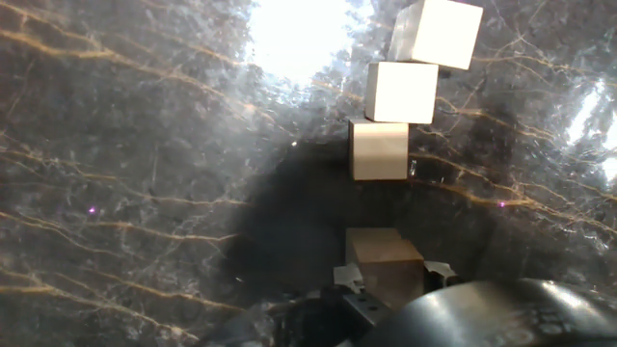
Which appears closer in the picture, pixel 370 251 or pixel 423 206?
pixel 370 251

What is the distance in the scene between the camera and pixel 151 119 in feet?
0.81

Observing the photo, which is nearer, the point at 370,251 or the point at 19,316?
the point at 370,251

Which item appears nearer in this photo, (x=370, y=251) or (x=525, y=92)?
(x=370, y=251)

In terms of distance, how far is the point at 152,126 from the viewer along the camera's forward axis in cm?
24.9

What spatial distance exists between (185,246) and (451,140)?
17.1 cm

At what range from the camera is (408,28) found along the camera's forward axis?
230mm

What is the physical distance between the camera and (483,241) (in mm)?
270

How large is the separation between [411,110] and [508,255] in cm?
12.0

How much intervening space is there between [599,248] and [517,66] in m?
0.13

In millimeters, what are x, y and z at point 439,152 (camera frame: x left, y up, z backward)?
(-73, 14, -258)

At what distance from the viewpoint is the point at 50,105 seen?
245mm

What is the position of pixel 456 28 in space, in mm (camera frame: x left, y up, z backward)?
(-69, 72, -215)

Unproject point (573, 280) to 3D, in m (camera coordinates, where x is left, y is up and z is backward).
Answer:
(-0.163, -0.065, -0.277)

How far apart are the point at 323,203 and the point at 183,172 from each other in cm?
8.4

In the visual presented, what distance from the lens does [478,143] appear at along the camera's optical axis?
0.844 ft

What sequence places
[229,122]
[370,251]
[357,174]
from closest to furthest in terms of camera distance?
[370,251] → [357,174] → [229,122]

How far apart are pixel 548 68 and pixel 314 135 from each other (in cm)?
13.8

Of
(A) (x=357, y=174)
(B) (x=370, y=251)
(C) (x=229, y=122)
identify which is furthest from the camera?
(C) (x=229, y=122)

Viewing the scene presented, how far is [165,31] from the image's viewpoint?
0.24 meters

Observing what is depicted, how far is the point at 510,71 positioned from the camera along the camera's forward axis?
24.9 centimetres

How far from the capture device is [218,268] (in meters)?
0.27

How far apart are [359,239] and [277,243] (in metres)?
0.07
